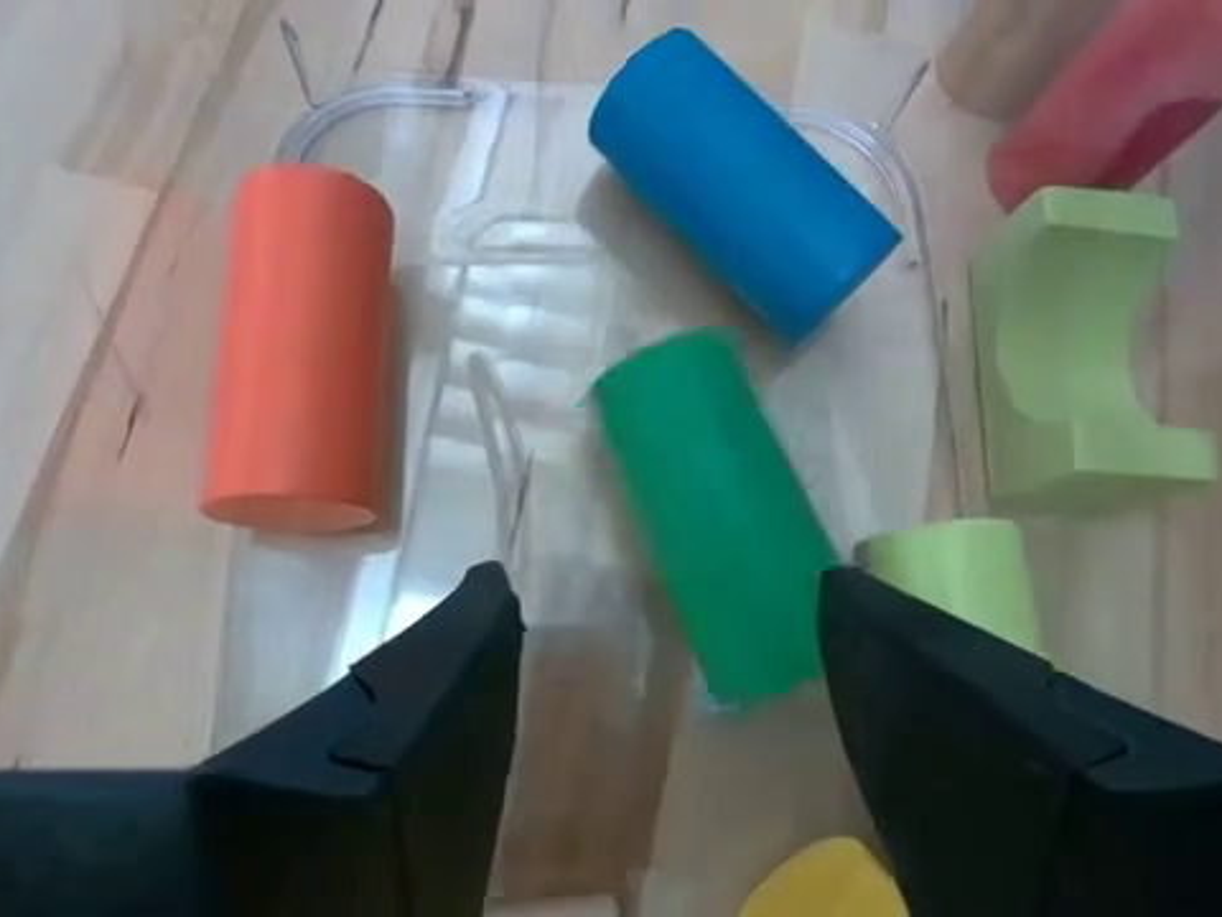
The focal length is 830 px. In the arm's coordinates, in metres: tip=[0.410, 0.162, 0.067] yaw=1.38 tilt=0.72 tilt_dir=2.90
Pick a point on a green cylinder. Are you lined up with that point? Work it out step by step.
Green cylinder: pixel (719, 510)
Where the gripper would land if lowered straight down: (633, 667)
Offset right in the picture ≈ 0.012 m
Offset up in the picture ≈ 0.023 m
Picture right, in the arm's axes = (cos(yaw), sin(yaw)) = (cos(1.38), sin(1.38)) = (0.190, 0.982)
Picture up, in the arm's axes = (-sin(yaw), cos(yaw)) = (-0.982, 0.190)
Move = offset right * picture right + offset up * picture up = 0.012 * (0.190, 0.982) + 0.023 * (-0.982, 0.190) = (-0.020, 0.016) m
Goal = tip + move = (0.410, 0.162) + (-0.020, 0.016) = (0.390, 0.178) m
Length of the move = sqrt((-0.020)^2 + 0.016^2) = 0.026 m
Lined up (within 0.02 m)? 0.026 >= 0.02, so no
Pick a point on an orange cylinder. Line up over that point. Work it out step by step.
Orange cylinder: pixel (296, 345)
Where the gripper would land if lowered straight down: (633, 667)
Offset right in the picture ≈ -0.060 m
Offset up in the picture ≈ 0.046 m
Picture right, in the arm's axes = (cos(yaw), sin(yaw)) = (cos(1.38), sin(1.38)) = (0.190, 0.982)
Picture up, in the arm's axes = (-sin(yaw), cos(yaw)) = (-0.982, 0.190)
Move = offset right * picture right + offset up * picture up = -0.060 * (0.190, 0.982) + 0.046 * (-0.982, 0.190) = (-0.057, -0.050) m
Goal = tip + move = (0.410, 0.162) + (-0.057, -0.050) = (0.353, 0.112) m
Length of the move = sqrt((-0.057)^2 + (-0.050)^2) = 0.076 m
Already lined up (within 0.02 m)? 0.076 >= 0.02, so no
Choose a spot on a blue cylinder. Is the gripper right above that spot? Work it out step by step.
Blue cylinder: pixel (742, 187)
Where the gripper would land if lowered straight down: (633, 667)
Offset right in the picture ≈ 0.018 m
Offset up in the picture ≈ 0.084 m
Picture right, in the arm's axes = (cos(yaw), sin(yaw)) = (cos(1.38), sin(1.38)) = (0.190, 0.982)
Picture up, in the arm's axes = (-sin(yaw), cos(yaw)) = (-0.982, 0.190)
Move = offset right * picture right + offset up * picture up = 0.018 * (0.190, 0.982) + 0.084 * (-0.982, 0.190) = (-0.079, 0.034) m
Goal = tip + move = (0.410, 0.162) + (-0.079, 0.034) = (0.331, 0.196) m
Length of the move = sqrt((-0.079)^2 + 0.034^2) = 0.086 m
Lined up (within 0.02 m)? 0.086 >= 0.02, so no
